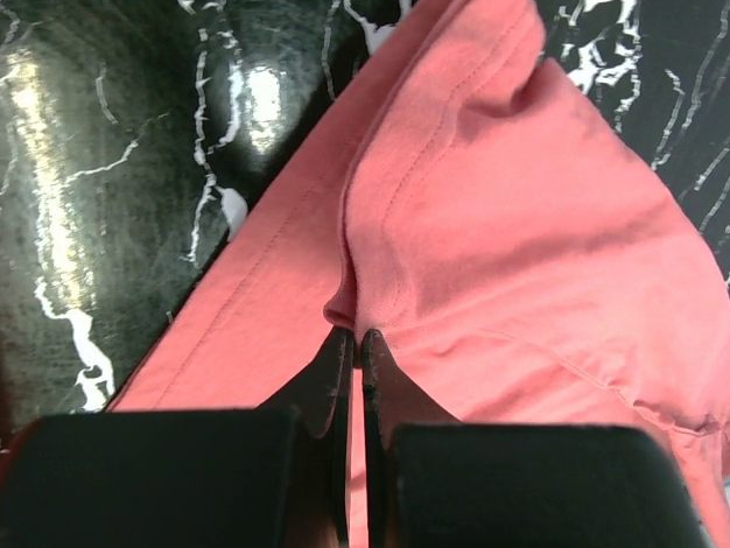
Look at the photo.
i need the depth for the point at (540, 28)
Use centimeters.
16.9 centimeters
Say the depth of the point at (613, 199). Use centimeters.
22.8 centimeters
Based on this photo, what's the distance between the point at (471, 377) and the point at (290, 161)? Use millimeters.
172 millimeters
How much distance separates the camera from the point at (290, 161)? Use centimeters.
16.8 centimeters
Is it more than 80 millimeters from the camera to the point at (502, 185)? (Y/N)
Y
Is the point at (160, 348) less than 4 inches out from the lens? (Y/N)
N
